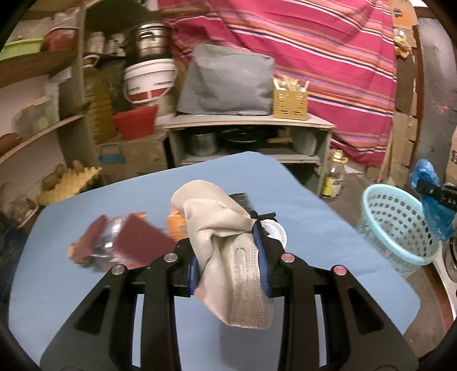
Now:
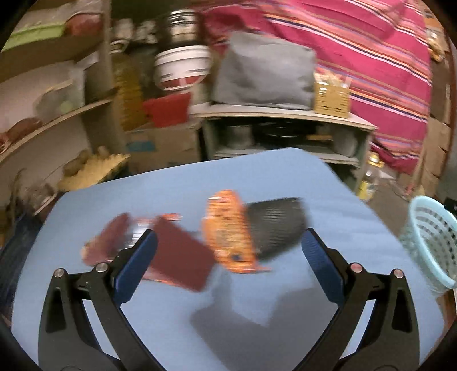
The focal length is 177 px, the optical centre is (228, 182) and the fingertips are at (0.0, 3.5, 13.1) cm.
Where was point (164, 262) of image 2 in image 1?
[136, 250]
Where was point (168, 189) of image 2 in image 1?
[137, 194]
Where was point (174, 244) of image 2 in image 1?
[144, 235]
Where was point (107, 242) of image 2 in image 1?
[91, 240]
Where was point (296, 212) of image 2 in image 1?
[244, 205]
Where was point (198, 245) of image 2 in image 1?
[165, 238]
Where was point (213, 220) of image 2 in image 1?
[177, 218]
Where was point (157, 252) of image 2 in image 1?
[131, 244]
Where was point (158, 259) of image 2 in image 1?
[131, 250]
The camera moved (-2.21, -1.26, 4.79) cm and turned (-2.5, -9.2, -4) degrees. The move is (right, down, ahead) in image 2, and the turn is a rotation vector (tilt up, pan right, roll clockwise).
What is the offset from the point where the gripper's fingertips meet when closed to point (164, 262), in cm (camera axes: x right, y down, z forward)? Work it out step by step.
Match in image 1: (136, 250)
Lens distortion: large, but it mostly cancels out here
Without the rotation = (136, 250) rotated by (2.5, 9.2, 4) degrees = (167, 232)
Shift in y = 232 - 262 = -30 px
Pixels from centre = 232 - 182 = 50 px
Depth = (focal length * move down - pixels from centre * move ahead) / shift = (177 * (-1.26) - 50 * 4.79) / (-30) = (-223.02 - 239.5) / (-30) = -462.52 / (-30) = 15.4 cm
Right of the camera ~ -6.4 cm
Down from the camera ~ 8.0 cm
Offset = (right, down, depth) - fingertips = (-6.4, 8.0, 15.4) - (0.0, 3.5, 13.1) = (-6.4, 4.5, 2.3) cm
Would the fingertips close on that exact spot? no
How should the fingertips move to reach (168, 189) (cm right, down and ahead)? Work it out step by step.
Match in image 1: (137, 194)
Lens distortion: too large to triangulate
Estimated depth ~ 34.4 cm
Right of the camera ~ -12.2 cm
Down from the camera ~ 1.4 cm
Offset = (right, down, depth) - fingertips = (-12.2, 1.4, 34.4) - (0.0, 3.5, 13.1) = (-12.2, -2.1, 21.3) cm
Would the fingertips close on that exact spot? no
